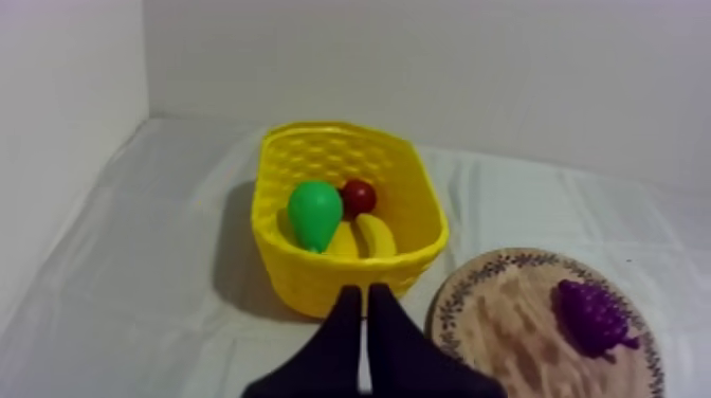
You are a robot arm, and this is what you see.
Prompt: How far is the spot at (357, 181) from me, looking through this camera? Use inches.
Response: Depth: 21.5 in.

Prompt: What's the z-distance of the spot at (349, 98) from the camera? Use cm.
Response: Depth: 69.6 cm.

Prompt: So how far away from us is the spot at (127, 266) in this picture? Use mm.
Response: Somewhere near 427 mm.

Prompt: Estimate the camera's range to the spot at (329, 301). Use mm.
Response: That's 388 mm.

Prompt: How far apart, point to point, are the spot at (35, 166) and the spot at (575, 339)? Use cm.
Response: The distance is about 68.3 cm.

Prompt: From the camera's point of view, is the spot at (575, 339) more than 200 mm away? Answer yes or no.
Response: yes

